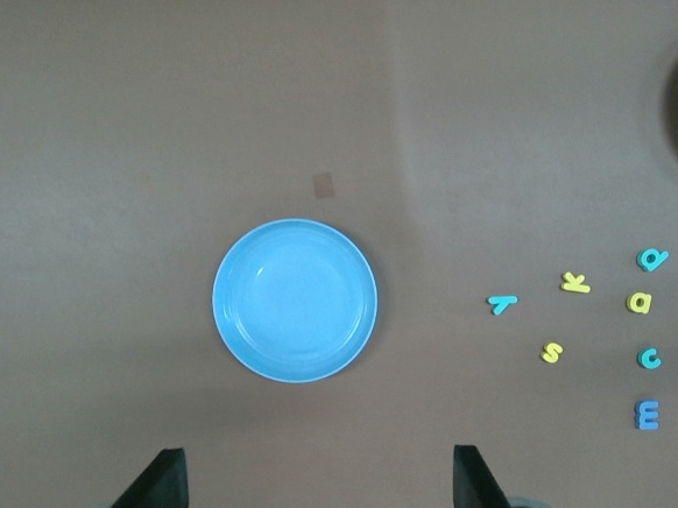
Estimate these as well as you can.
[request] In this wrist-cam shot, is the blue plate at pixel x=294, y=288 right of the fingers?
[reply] no
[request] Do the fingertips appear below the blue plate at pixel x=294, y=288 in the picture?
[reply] yes
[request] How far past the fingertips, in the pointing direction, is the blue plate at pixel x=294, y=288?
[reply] around 40.0 centimetres
